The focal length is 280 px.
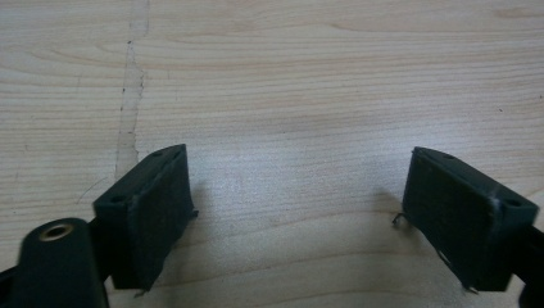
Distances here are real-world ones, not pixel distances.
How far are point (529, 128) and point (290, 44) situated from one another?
0.11m

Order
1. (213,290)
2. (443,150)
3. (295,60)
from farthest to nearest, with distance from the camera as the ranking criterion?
(295,60) > (443,150) > (213,290)

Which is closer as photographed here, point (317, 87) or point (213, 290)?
point (213, 290)

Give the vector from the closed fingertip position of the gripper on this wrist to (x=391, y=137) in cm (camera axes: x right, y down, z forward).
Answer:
(4.0, -1.4, 0.1)

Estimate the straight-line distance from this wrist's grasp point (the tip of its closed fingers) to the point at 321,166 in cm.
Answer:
1.1

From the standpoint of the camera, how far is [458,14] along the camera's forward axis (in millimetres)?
148

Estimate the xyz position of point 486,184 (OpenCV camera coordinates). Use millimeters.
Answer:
(51, 7, 66)

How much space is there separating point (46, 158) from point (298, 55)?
116mm

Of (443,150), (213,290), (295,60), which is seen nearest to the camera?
(213,290)

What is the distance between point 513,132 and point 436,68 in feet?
0.14

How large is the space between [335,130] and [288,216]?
0.04m

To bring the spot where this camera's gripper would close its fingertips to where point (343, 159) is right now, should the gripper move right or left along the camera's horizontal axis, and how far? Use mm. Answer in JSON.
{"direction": "right", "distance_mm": 18}

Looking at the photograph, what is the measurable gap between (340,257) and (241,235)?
34 millimetres

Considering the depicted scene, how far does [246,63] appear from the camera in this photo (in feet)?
0.43

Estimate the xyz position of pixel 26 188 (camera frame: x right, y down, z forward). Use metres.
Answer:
(-0.093, 0.013, 0.104)

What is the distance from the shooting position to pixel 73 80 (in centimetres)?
12.7

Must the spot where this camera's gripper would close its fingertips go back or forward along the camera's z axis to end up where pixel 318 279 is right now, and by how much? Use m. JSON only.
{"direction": "back", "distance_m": 0.023}

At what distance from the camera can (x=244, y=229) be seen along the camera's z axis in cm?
9.8

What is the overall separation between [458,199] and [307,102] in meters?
0.07

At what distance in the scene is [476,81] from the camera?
0.420 feet

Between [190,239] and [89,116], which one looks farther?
[89,116]

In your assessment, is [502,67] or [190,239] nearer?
[190,239]

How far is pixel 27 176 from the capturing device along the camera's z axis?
10.6cm

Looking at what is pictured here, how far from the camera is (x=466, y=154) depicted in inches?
4.38

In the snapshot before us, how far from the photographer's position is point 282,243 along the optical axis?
0.314 feet

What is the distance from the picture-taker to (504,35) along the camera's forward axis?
0.14 metres

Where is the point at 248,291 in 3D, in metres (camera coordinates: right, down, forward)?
(-0.008, 0.044, 0.089)
